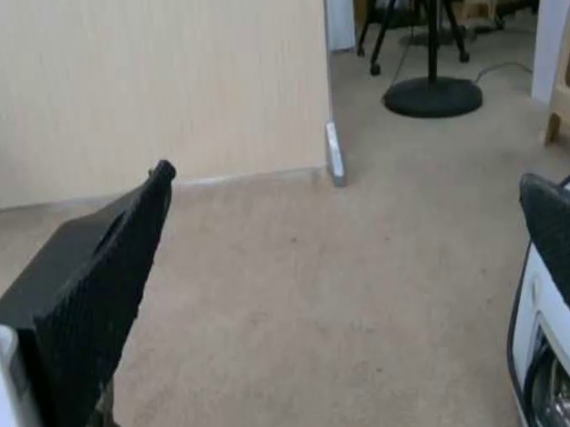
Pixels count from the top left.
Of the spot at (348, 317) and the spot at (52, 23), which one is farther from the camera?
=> The spot at (52, 23).
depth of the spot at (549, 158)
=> Approximately 110.5 cm.
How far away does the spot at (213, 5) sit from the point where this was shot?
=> Approximately 109.4 cm.
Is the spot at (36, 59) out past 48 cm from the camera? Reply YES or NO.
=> YES.
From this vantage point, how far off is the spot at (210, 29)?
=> Approximately 111.3 cm.
